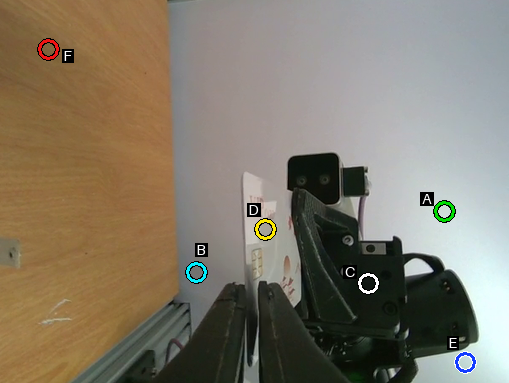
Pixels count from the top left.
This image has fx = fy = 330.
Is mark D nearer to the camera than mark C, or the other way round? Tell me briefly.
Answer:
Mark D is closer to the camera.
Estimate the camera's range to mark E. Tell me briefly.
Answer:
68.4 cm, roughly.
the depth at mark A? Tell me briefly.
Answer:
That's 69.7 cm.
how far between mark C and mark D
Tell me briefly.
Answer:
Around 12.0 cm, point to point.
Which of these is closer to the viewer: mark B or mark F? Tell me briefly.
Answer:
Mark F is in front.
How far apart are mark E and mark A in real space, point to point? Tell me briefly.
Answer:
~31.1 cm
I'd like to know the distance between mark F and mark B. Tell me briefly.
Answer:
About 53.1 cm.
